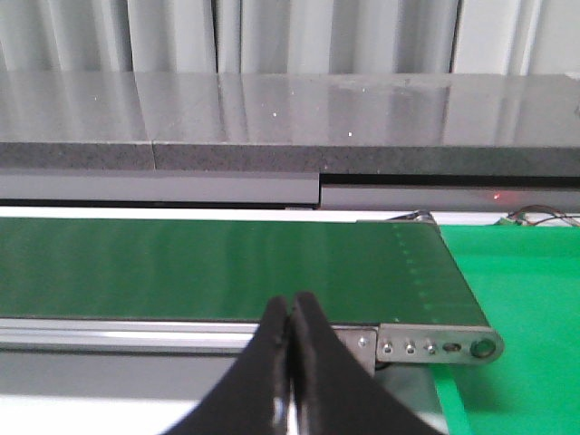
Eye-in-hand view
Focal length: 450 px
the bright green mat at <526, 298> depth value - 43.4 cm
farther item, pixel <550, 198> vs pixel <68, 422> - pixel <550, 198>
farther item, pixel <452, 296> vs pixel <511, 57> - pixel <511, 57>
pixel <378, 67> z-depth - 111.7 cm
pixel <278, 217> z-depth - 60.8 cm
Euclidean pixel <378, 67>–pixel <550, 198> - 62.1 cm
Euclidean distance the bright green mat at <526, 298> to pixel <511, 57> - 82.1 cm
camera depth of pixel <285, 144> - 58.6 cm
